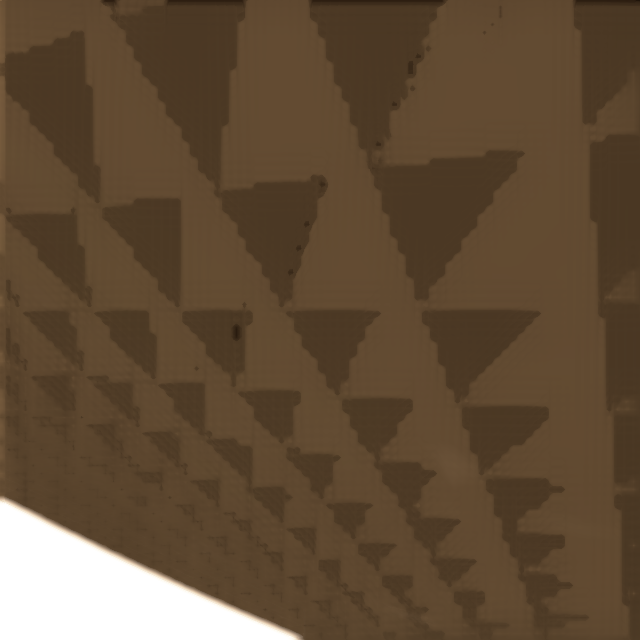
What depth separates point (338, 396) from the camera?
0.414 feet

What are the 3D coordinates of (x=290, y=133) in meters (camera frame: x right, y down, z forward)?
(-0.004, -0.025, 0.079)

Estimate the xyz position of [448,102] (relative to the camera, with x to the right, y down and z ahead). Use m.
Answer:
(0.015, -0.025, 0.068)

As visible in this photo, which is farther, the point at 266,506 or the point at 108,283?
the point at 266,506

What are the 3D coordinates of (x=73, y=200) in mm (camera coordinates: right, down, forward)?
(-44, -21, 106)

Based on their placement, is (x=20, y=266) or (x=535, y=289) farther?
(x=20, y=266)

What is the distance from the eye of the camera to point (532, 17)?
0.058 m

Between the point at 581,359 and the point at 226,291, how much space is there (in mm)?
62

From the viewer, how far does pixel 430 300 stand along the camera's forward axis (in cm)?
9.4

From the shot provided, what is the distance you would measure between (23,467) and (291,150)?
0.248 m

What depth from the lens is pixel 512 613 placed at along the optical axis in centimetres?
19.3

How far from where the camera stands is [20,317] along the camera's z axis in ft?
0.494

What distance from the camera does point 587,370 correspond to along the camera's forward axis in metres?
0.094

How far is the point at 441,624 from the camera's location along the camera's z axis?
0.759 feet

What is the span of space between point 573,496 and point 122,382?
4.49 inches

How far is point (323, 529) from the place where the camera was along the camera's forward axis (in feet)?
0.637

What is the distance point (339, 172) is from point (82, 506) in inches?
10.42

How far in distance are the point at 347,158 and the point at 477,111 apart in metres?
0.018

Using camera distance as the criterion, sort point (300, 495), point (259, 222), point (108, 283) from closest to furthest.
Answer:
point (259, 222) → point (108, 283) → point (300, 495)

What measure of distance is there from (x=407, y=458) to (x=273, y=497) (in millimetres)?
66

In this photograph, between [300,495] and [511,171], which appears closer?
[511,171]

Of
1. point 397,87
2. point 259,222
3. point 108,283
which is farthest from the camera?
point 108,283

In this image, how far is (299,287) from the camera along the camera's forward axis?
10.3 centimetres
